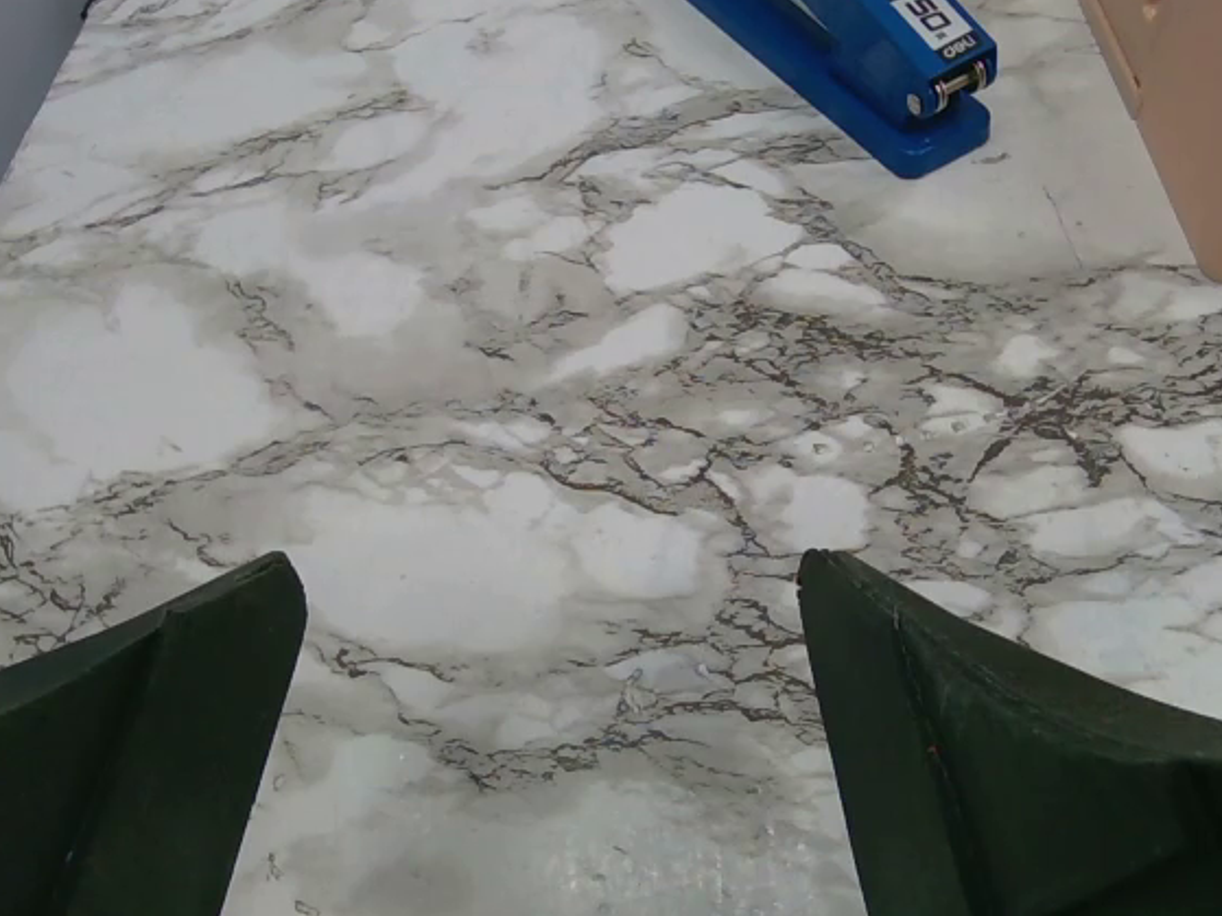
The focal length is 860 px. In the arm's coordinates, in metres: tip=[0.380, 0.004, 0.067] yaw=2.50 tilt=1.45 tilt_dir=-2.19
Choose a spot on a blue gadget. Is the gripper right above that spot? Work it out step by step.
Blue gadget: at (838, 9)
Spot straight below the gripper: (599, 673)
Error right in the picture ≈ 0.079 m
Error up in the picture ≈ 0.175 m
Picture right, in the arm's axes = (cos(yaw), sin(yaw)) = (cos(2.50), sin(2.50)) = (-0.801, 0.598)
Picture up, in the arm's axes = (-sin(yaw), cos(yaw)) = (-0.598, -0.801)
Move = error right × picture right + error up × picture up = 0.079 × (-0.801, 0.598) + 0.175 × (-0.598, -0.801) = (-0.168, -0.093) m
Target = tip + move = (0.380, 0.004) + (-0.168, -0.093) = (0.212, -0.089) m
Distance to move = √((-0.168)² + (-0.093)²) = 0.192 m
Lined up (within 0.02 m)? 0.192 ≥ 0.02, so no
